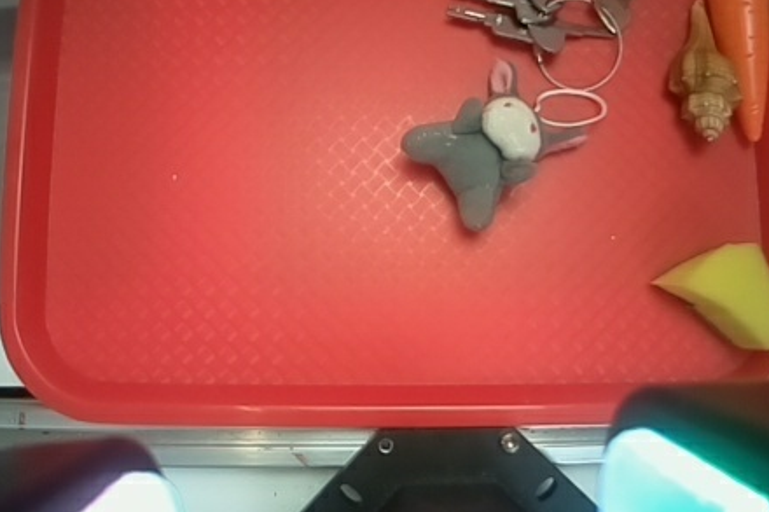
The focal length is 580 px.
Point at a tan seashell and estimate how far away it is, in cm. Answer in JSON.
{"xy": [705, 72], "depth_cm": 28.3}
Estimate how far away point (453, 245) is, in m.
0.300
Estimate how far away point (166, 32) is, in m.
0.309
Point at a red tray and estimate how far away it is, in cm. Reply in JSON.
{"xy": [217, 278], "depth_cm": 29.8}
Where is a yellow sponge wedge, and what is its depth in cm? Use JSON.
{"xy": [733, 290], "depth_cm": 26.7}
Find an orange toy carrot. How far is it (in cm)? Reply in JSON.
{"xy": [740, 13], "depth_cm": 28.9}
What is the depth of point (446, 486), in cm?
25.2
